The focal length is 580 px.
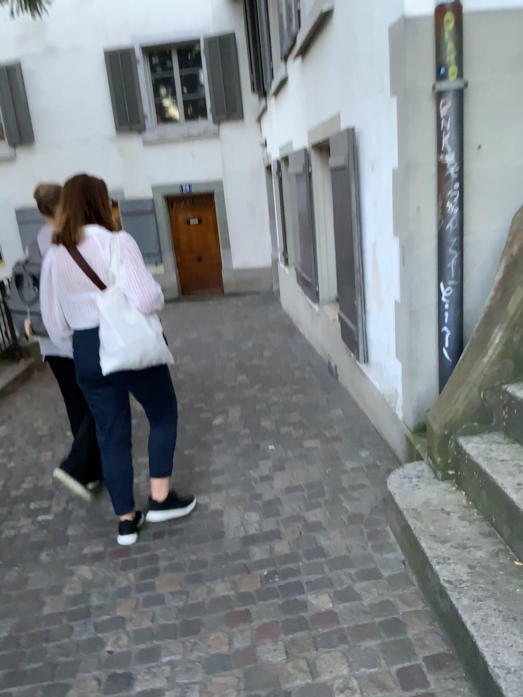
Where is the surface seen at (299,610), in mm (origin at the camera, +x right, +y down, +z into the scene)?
(143, 979, 2109)

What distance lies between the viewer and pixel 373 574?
7.37 ft

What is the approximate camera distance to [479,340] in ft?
7.74

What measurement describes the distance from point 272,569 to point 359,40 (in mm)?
2619

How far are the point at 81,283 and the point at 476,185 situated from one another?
1.83 metres

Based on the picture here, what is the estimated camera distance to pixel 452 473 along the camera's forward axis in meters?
2.40

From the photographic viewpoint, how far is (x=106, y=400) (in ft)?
8.62

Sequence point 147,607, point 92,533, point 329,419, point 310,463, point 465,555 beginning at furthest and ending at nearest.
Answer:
1. point 329,419
2. point 310,463
3. point 92,533
4. point 147,607
5. point 465,555

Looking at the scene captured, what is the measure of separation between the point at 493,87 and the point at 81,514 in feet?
9.57

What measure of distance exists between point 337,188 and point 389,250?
3.68 ft

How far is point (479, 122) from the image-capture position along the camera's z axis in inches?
103

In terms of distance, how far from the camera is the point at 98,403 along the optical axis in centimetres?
262

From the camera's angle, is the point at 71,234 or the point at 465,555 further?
the point at 71,234

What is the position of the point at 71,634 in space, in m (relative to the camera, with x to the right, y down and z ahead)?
(-0.71, 1.10, 2.18)

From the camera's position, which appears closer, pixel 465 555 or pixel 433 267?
pixel 465 555

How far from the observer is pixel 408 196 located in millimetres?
2699

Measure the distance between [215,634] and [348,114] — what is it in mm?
2835

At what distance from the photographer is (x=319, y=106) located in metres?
4.30

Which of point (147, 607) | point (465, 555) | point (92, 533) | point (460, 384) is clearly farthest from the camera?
point (92, 533)

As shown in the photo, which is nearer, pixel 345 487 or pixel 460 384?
pixel 460 384

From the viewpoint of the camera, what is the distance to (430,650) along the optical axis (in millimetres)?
1846

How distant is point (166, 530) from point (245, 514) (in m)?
0.39

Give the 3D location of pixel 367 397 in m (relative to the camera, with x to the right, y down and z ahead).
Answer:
(0.70, 0.37, 3.78)
